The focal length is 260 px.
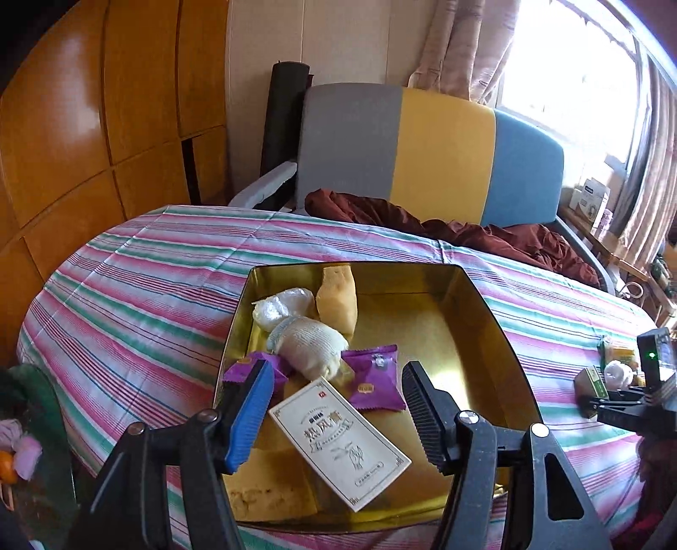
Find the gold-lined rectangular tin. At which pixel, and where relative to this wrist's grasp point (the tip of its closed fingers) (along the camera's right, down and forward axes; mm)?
(423, 330), offset (107, 7, 174)

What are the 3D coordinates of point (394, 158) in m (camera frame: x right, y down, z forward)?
(0.216, -0.508, 0.843)

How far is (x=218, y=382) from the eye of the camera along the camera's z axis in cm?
18.7

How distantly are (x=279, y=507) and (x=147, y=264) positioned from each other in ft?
1.52

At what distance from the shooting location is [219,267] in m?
0.39

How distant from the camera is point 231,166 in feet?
4.06

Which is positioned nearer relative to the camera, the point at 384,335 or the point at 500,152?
the point at 384,335

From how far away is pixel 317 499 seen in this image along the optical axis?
0.481 ft

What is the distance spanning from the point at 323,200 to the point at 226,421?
21.29 inches

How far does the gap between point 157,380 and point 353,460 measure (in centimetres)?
23.4

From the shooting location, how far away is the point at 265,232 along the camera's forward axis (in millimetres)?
473

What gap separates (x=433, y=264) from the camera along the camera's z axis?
0.32 metres

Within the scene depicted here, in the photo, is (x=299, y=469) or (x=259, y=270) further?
(x=259, y=270)

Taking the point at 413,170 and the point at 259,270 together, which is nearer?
the point at 259,270

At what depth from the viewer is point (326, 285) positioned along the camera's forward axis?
0.876ft

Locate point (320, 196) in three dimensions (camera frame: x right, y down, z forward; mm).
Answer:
(-36, -222, 553)

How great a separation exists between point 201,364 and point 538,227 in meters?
0.84

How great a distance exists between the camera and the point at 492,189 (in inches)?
31.70
